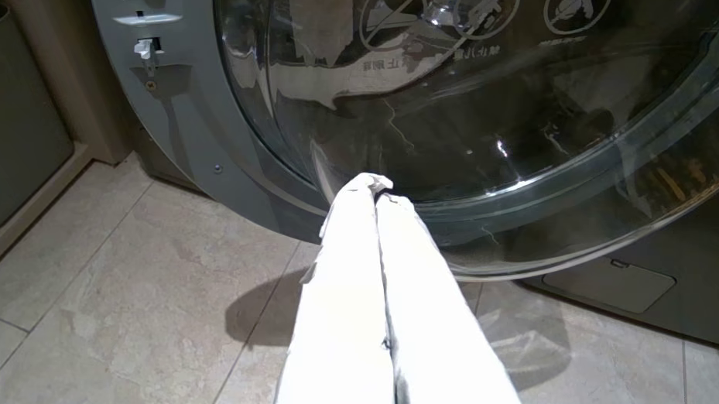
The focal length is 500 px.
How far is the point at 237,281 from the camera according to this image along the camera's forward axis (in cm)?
93.3

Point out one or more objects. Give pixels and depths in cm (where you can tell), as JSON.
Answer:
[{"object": "open door", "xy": [491, 101]}, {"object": "beige tile floor", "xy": [102, 318], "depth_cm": 85.8}]

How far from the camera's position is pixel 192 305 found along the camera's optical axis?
0.89 metres

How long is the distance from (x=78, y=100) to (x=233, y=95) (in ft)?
2.44

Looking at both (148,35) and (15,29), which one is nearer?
(148,35)

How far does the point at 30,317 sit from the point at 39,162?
315 mm

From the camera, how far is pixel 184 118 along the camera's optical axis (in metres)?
0.39

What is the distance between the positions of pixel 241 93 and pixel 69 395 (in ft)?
2.21

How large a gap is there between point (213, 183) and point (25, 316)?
0.65m

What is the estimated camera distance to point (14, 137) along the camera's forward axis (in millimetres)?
900

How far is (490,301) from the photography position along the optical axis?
92.4 cm

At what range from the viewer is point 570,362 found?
0.86 metres

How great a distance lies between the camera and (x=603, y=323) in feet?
2.98

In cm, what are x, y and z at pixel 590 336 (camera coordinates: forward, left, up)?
(89.1, -39.9, -23.5)

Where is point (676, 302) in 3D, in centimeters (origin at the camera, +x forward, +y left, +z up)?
(81.3, -49.5, -15.9)

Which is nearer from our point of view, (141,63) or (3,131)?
(141,63)

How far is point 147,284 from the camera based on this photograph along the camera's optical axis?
91.0cm
